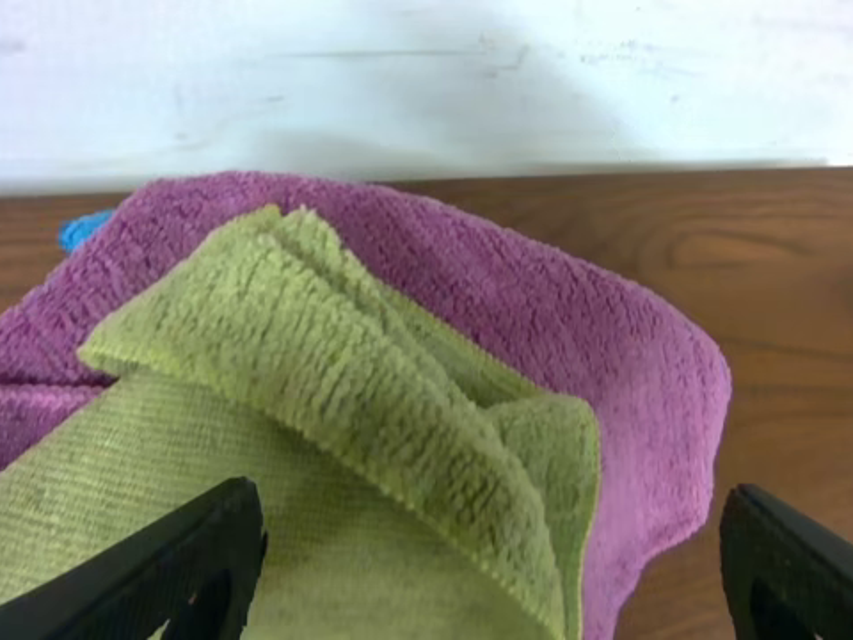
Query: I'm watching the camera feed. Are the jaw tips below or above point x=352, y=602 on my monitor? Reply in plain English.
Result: The jaw tips appear above point x=352, y=602 in the frame.
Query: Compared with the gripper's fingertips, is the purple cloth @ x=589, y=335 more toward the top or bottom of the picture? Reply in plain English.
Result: The purple cloth @ x=589, y=335 is closer to the top edge than the gripper's fingertips.
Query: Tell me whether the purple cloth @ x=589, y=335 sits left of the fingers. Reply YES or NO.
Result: NO.
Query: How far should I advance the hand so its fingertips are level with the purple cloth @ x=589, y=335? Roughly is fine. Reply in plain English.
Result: In the pointing direction, the distance still to close between the jaws and the purple cloth @ x=589, y=335 is 11 centimeters.
